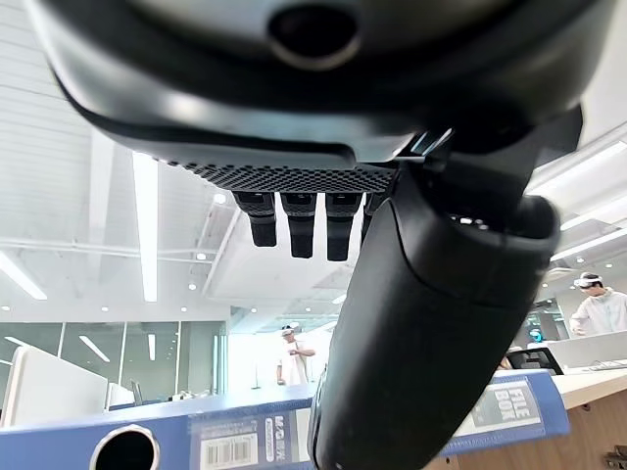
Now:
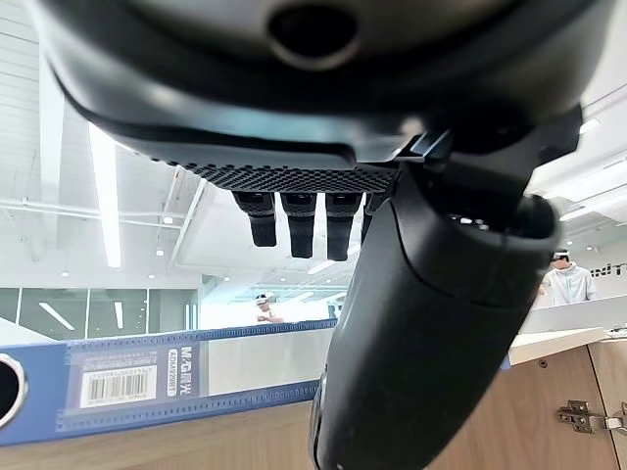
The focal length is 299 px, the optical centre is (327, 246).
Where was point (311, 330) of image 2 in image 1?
hidden
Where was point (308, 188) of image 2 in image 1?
on the gripper
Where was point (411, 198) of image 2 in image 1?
on the gripper
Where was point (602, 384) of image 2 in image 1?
out of view
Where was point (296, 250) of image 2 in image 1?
on the gripper
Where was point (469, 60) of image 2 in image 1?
on the gripper
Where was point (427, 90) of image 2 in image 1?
on the gripper
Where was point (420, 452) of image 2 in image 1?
on the gripper
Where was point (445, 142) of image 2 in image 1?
on the gripper
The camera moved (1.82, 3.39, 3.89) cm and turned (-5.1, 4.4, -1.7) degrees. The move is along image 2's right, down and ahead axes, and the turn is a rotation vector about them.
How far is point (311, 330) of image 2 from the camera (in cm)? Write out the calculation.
Same point in image 1: hidden, so can't triangulate
Depth by eye ≈ 14.5 cm
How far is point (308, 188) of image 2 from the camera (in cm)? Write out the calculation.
Same point in image 1: it moves with the camera, so can't triangulate
Depth by eye ≈ 9.6 cm
